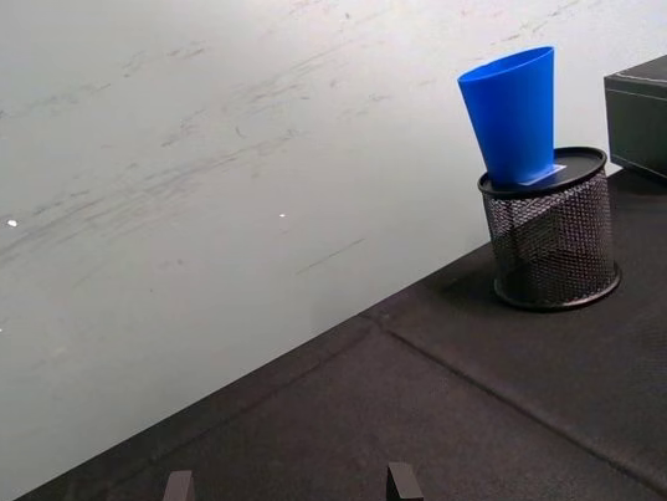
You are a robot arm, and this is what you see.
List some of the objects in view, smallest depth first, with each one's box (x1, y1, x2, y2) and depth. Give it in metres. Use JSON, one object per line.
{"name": "blue plastic cup", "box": [458, 46, 554, 184], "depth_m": 0.327}
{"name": "black mesh pen holder", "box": [478, 148, 621, 311], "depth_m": 0.342}
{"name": "black box", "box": [605, 56, 667, 179], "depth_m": 0.467}

